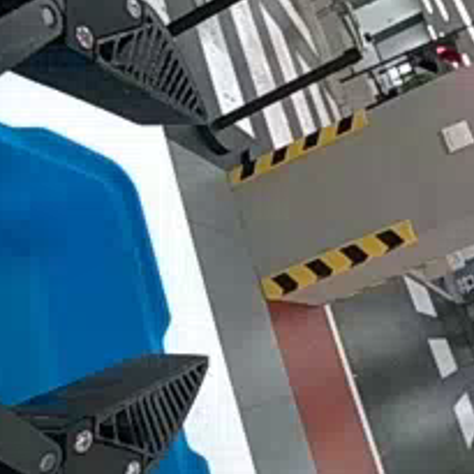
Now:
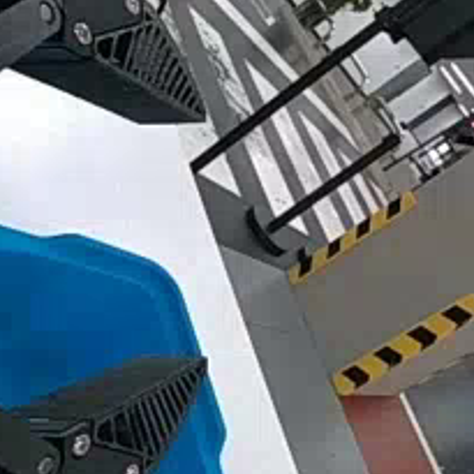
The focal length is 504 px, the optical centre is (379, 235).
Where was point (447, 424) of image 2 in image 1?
[366, 338]
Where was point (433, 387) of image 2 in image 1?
[358, 302]
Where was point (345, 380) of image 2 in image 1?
[274, 285]
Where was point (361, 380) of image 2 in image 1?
[290, 287]
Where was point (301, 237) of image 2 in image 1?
[247, 139]
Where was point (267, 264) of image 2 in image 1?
[209, 162]
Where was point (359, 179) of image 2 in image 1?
[314, 88]
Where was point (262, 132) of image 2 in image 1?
[218, 22]
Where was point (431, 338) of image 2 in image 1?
[362, 257]
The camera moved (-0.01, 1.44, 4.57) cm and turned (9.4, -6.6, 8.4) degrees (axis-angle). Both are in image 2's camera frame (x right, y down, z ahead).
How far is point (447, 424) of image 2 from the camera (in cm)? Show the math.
Match in image 1: (366, 338)
Lens distortion: small
Corrected for the turn = (366, 338) rotated by (-9.4, 6.6, -8.4) degrees = (447, 425)
Disparity in y = 425 − 424 = 1 px, too small to triangulate
Depth ≈ 372.1 cm
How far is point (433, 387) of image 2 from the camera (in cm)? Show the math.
Match in image 1: (358, 302)
Lens distortion: small
Corrected for the turn = (358, 302) rotated by (-9.4, 6.6, -8.4) degrees = (433, 387)
Disparity in x = 433 − 433 = 0 px, too small to triangulate
Depth ≈ 402.2 cm
